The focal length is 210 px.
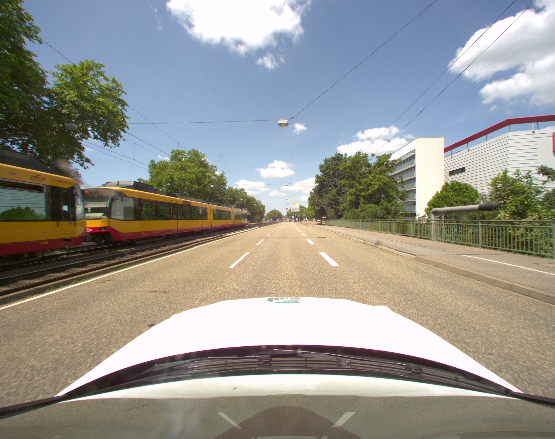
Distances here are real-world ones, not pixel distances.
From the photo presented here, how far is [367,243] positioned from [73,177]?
14552mm

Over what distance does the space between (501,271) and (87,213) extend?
1482 centimetres

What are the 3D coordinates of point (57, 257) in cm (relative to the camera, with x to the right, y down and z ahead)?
(-890, 154, 823)

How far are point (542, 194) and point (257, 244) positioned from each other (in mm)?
12474

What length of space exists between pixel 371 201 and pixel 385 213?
4451 millimetres

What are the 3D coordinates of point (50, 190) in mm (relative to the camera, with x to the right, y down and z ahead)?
(-10009, -1189, 8994)

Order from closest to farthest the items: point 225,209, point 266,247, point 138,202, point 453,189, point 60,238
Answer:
1. point 60,238
2. point 266,247
3. point 138,202
4. point 225,209
5. point 453,189

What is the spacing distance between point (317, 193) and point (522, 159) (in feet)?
164

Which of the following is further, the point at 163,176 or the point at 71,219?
the point at 163,176

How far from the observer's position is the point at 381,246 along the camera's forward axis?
1036 centimetres

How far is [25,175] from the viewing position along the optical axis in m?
7.01

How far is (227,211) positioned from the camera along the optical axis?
30610mm

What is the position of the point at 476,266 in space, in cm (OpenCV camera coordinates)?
(541, 132, 576)

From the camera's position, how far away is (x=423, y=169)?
196 feet

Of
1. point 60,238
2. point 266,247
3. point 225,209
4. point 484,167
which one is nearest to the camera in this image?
point 60,238

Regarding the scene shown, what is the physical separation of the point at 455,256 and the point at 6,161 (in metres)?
15.0

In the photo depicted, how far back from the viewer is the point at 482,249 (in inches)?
330

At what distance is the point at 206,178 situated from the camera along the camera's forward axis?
4447 cm

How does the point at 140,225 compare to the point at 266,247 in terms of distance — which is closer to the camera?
the point at 266,247

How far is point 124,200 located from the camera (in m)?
11.9

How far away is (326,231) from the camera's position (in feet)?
80.1

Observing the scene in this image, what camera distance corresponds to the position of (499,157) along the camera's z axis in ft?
174

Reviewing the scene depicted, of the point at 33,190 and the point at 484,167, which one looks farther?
the point at 484,167
